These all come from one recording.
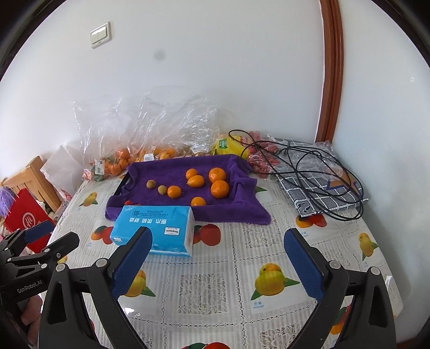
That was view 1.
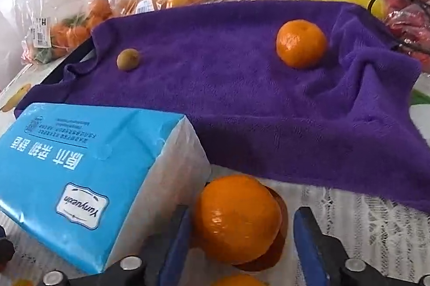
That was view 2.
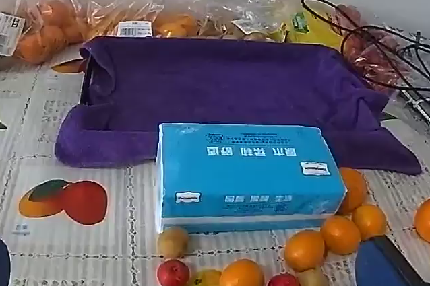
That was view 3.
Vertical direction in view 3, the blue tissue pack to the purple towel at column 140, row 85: up.
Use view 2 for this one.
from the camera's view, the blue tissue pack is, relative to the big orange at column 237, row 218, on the left.
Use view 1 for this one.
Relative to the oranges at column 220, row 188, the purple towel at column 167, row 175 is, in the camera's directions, 16.0cm left, 3.8cm up and 11.0cm forward.
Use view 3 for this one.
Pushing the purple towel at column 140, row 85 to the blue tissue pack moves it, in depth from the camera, closer
